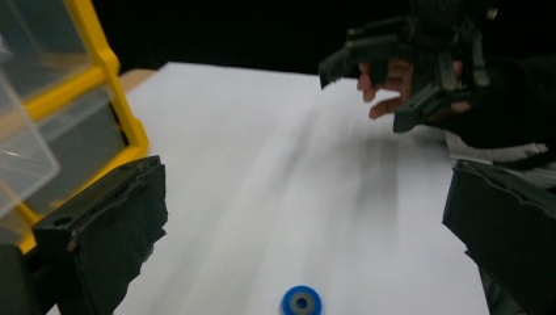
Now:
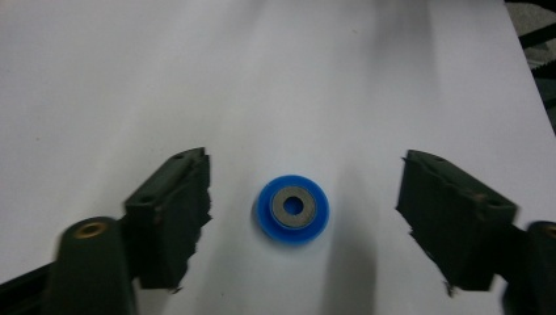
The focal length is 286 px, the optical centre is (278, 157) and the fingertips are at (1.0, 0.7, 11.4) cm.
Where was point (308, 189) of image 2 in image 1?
[310, 294]
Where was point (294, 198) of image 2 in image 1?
[302, 299]
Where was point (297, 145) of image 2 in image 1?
[306, 266]
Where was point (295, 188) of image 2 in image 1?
[303, 293]
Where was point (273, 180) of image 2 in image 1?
[291, 288]
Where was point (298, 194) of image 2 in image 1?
[304, 297]
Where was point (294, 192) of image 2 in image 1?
[302, 295]
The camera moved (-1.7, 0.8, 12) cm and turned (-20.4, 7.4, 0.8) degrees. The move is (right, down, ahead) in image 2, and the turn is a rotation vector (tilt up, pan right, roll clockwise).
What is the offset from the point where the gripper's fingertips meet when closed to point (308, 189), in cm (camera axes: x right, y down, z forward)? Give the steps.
Match in image 1: (310, 294)
Lens distortion: small
Without the rotation = (310, 294) rotated by (20.4, -7.4, -0.8) degrees = (272, 182)
Disparity in x = 272 - 308 = -36 px
Pixels from centre = 272 - 278 = -6 px
Depth = (focal length · move right - pixels from centre · move ahead) / disparity = (286 · (-1.7) - (-6) · 12) / (-36) = (-486.2 - (-72)) / (-36) = -414.2 / (-36) = 11.5 cm
Right of the camera = (x - centre x) · depth / focal length = (308 - 278) · 11.5 / 286 = 1.2 cm
Down from the camera = (y - centre y) · depth / focal length = (189 - 157) · 11.5 / 286 = 1.3 cm
Offset = (right, down, depth) - fingertips = (1.2, 1.3, 11.5) - (1.0, 0.7, 11.4) = (0.2, 0.6, 0.1) cm
Between the fingers? yes
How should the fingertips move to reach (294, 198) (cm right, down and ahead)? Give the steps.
Match in image 1: (302, 299)
Lens distortion: small
Without the rotation = (302, 299) rotated by (20.4, -7.4, -0.8) degrees = (265, 187)
Disparity in x = 265 - 294 = -29 px
Pixels from centre = 265 - 278 = -13 px
Depth = (focal length · move right - pixels from centre · move ahead) / disparity = (286 · (-1.7) - (-13) · 12) / (-29) = (-486.2 - (-156)) / (-29) = -330.2 / (-29) = 11.4 cm
Right of the camera = (x - centre x) · depth / focal length = (294 - 278) · 11.4 / 286 = 0.6 cm
Down from the camera = (y - centre y) · depth / focal length = (198 - 157) · 11.4 / 286 = 1.6 cm
Offset = (right, down, depth) - fingertips = (0.6, 1.6, 11.4) - (1.0, 0.7, 11.4) = (-0.4, 0.9, 0.0) cm
Between the fingers? yes
